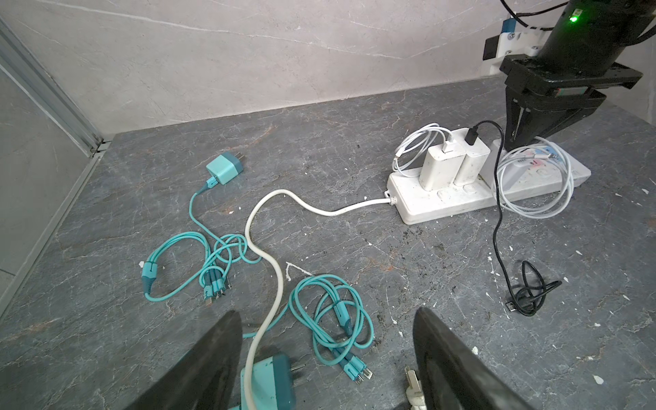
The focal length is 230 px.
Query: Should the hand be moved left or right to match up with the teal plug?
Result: Left
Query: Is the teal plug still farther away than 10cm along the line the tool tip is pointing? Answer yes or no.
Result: No
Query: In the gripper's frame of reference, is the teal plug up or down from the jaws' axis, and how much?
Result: Down 15.1cm
